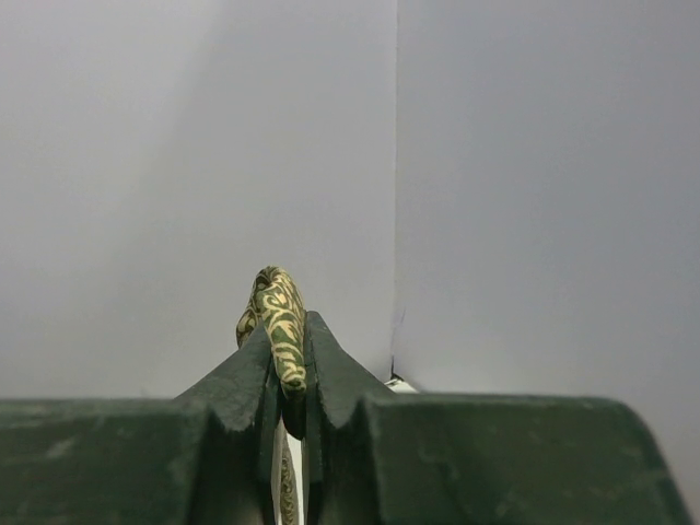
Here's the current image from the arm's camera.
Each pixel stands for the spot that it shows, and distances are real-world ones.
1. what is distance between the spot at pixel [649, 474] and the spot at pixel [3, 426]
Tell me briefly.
~43 millimeters
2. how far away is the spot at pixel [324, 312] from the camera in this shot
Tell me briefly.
Maybe 979 millimeters.
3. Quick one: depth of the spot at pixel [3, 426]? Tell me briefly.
30 millimeters from the camera.
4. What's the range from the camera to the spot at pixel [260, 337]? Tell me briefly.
Maybe 115 millimeters.
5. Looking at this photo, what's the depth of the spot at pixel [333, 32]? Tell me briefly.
Around 781 millimeters.
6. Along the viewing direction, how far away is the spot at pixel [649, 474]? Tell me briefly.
The camera is 32 millimeters from the spot at pixel [649, 474].
